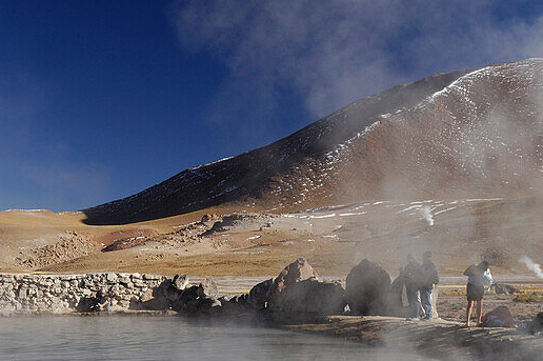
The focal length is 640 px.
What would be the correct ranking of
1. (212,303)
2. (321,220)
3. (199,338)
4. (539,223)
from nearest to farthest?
(199,338)
(212,303)
(539,223)
(321,220)

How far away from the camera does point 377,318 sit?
1546 centimetres

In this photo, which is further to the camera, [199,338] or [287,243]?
[287,243]

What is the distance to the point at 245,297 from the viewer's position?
69.1 ft

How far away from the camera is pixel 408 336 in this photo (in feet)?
44.1

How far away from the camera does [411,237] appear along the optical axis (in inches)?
1769

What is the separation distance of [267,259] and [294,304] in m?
25.8

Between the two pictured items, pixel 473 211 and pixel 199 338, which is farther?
pixel 473 211

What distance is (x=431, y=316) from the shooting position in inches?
574

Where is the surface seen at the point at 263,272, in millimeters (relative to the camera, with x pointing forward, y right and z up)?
(38114, -532, -5492)

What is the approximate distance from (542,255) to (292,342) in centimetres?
2707

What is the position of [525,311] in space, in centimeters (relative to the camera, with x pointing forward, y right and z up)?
(1590, 585, -312)

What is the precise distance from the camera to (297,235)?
200ft

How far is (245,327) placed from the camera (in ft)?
60.2

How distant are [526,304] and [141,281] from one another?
13.0m

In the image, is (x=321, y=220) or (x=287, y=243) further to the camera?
(x=321, y=220)

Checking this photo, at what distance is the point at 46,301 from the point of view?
73.5ft

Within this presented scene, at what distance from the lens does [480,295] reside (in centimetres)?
1312

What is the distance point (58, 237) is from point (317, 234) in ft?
78.5

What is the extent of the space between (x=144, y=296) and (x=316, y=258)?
1995 centimetres

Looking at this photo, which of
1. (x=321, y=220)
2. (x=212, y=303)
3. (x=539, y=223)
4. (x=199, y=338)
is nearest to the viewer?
(x=199, y=338)

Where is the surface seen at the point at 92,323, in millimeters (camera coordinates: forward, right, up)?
(19076, -5571, -4460)

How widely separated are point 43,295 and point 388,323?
44.5ft
